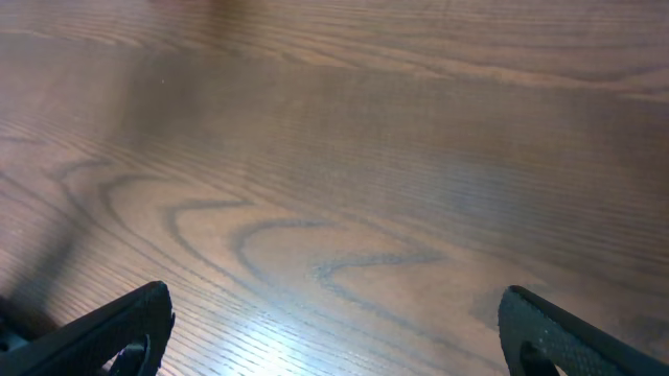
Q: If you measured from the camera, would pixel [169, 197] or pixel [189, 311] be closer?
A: pixel [189, 311]
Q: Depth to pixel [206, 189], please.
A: approx. 37.6 centimeters
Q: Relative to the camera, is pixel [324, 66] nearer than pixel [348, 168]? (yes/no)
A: no
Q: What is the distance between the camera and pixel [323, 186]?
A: approx. 33.9 centimeters
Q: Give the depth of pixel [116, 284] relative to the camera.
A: approx. 36.4 centimeters
